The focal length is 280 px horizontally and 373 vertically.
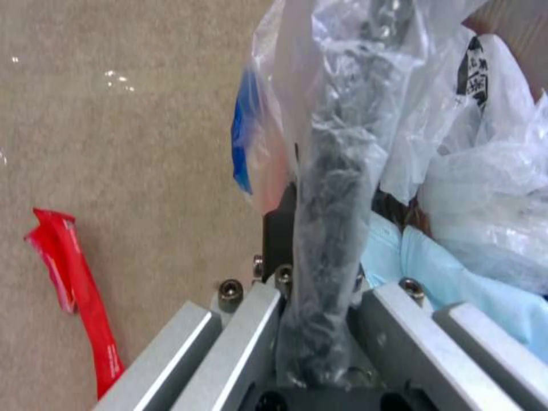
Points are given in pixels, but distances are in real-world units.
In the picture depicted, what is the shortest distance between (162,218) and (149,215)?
0.075 ft

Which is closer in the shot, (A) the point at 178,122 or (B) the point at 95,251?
(B) the point at 95,251

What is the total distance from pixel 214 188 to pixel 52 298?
28.1cm

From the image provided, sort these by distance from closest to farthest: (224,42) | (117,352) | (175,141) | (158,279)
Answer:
(117,352) < (158,279) < (175,141) < (224,42)

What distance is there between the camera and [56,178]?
1.549ft

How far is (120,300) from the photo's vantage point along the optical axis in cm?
44.2

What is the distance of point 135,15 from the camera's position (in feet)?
1.912

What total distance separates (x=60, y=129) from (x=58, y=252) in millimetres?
190

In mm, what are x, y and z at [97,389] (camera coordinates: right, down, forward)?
(-240, 187, 377)

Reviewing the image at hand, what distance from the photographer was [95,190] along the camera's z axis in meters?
0.478

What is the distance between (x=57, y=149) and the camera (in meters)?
0.484

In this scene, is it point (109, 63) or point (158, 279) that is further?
point (109, 63)

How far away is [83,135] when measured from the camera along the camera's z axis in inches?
19.65

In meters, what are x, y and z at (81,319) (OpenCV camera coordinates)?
(-0.293, 0.129, 0.422)

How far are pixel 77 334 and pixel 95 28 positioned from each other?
0.443 metres

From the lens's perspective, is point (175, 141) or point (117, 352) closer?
point (117, 352)

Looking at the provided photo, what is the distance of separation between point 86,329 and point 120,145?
24.4cm

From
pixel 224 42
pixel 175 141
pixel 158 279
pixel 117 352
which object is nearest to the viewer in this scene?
pixel 117 352

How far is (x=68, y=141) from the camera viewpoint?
0.492 meters

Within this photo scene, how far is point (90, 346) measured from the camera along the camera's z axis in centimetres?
41.5

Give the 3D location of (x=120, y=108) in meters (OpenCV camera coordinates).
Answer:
(-0.288, -0.139, 0.523)

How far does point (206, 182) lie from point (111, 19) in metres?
0.338

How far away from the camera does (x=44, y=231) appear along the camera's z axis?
0.411 m
